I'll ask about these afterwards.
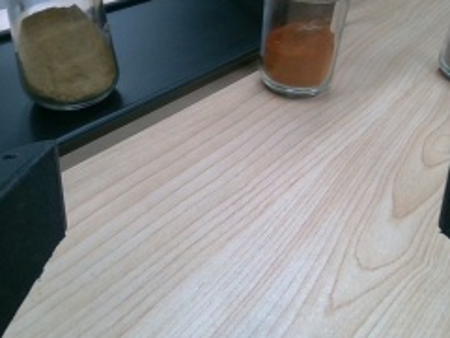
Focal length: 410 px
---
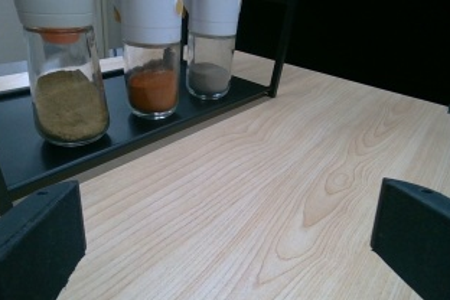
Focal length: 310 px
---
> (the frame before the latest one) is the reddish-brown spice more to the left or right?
Right.
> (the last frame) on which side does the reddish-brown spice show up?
Left.
